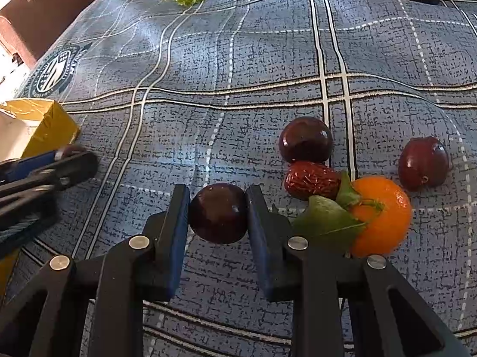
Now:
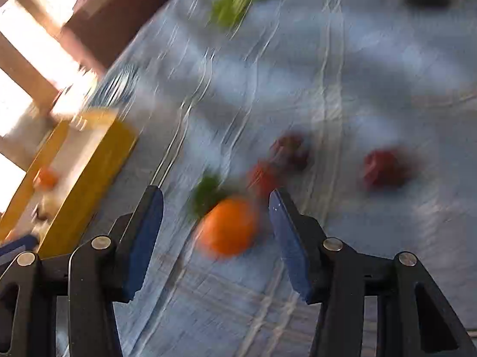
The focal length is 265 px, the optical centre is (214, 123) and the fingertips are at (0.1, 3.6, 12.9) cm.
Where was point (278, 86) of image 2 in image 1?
[262, 67]
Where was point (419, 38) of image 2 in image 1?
[419, 26]
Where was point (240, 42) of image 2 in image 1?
[207, 20]
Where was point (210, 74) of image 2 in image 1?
[170, 53]
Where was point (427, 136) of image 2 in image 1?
[456, 125]
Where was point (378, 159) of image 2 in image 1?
[420, 148]
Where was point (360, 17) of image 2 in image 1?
[350, 0]
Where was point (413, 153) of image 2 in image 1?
[449, 141]
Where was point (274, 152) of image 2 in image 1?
[291, 137]
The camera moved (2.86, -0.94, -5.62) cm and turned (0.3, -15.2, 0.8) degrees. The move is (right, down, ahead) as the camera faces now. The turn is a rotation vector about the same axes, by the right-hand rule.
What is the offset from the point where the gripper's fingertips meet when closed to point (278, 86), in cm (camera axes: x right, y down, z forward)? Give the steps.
Match in image 1: (262, 67)
Lens distortion: small
Corrected for the turn = (262, 67) rotated by (-0.3, 15.2, -0.8) degrees = (339, 62)
Disparity in x = 339 - 278 = 61 px
Pixels from centre = 339 - 214 = 125 px
Depth = (focal length * move right - pixels from centre * move ahead) / disparity = (265 * 2.86 - 125 * (-5.62)) / 61 = (757.9 - (-702.5)) / 61 = 1460.4 / 61 = 23.9 cm
Right of the camera = (x - centre x) * depth / focal length = (278 - 214) * 23.9 / 265 = 5.8 cm
Down from the camera = (y - centre y) * depth / focal length = (86 - 123) * 23.9 / 265 = -3.3 cm
Offset = (right, down, depth) - fingertips = (5.8, -3.3, 23.9) - (0.1, 3.6, 12.9) = (5.7, -6.9, 11.0) cm
Is that point where the fingertips would close? no
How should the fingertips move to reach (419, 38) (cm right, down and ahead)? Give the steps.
Match in image 1: (419, 26)
Lens distortion: too large to triangulate
Depth ≈ 16.1 cm
Right of the camera ≈ 16.9 cm
Down from the camera ≈ -7.0 cm
Offset = (right, down, depth) - fingertips = (16.9, -7.0, 16.1) - (0.1, 3.6, 12.9) = (16.8, -10.6, 3.2) cm
Is that point where the fingertips would close? no
